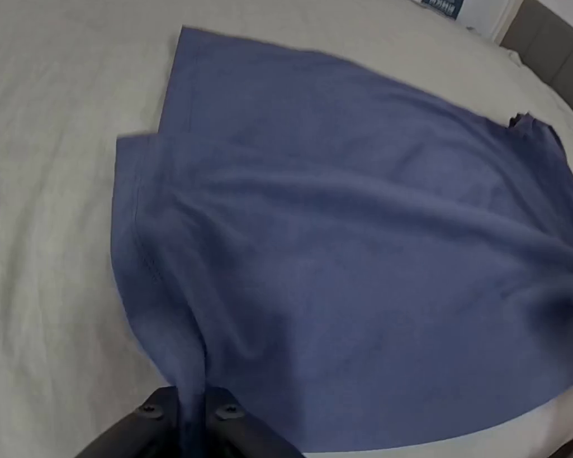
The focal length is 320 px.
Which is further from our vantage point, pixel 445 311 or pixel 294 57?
pixel 294 57

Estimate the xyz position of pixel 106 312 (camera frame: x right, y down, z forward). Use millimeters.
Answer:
(-77, 37, 118)

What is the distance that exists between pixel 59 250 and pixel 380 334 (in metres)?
0.179

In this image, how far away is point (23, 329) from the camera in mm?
99

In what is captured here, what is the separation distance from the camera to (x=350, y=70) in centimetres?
30.2

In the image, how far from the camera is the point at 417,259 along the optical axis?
0.213 metres

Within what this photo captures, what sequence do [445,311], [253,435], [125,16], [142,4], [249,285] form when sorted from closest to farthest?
[253,435] < [249,285] < [445,311] < [125,16] < [142,4]

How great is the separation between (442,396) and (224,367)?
0.141 metres

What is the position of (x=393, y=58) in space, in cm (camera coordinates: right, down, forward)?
(15.6, -22.4, 38.2)

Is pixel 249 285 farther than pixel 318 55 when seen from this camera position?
No

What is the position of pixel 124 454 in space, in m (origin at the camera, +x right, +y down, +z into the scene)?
(-0.039, 0.060, 0.062)

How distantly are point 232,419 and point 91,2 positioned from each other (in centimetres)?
45.4

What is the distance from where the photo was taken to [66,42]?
22.0cm

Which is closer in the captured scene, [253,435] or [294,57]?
[253,435]

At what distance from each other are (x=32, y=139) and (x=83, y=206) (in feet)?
0.241

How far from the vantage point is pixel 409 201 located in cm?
22.8

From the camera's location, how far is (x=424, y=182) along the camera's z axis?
0.858 ft

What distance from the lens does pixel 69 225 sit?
0.434ft

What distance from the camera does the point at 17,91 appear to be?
0.561 ft

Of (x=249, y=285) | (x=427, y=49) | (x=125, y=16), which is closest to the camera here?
(x=249, y=285)

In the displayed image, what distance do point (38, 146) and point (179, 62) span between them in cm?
13.6

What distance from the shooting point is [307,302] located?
0.167 m

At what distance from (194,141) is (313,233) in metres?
0.097
